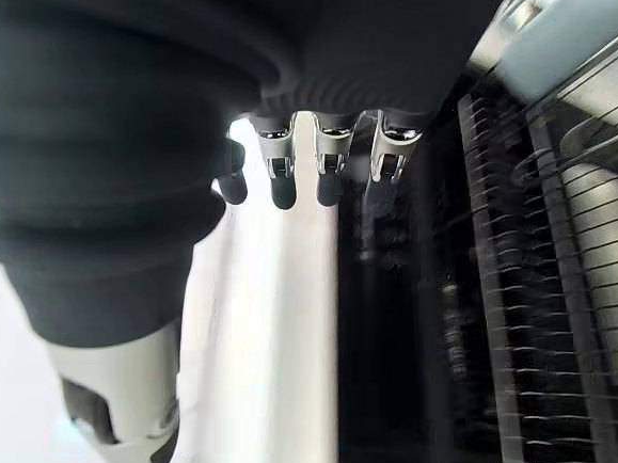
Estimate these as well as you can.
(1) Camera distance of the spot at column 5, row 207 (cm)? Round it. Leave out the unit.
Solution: 5
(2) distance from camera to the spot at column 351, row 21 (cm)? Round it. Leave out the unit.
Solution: 6
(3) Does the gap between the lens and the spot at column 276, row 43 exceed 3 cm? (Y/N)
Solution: Y
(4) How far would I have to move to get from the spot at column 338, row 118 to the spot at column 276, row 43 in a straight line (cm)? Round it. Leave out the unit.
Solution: 8
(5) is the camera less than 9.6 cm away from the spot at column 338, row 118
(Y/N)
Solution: N
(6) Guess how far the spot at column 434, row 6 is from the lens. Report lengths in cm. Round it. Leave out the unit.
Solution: 6
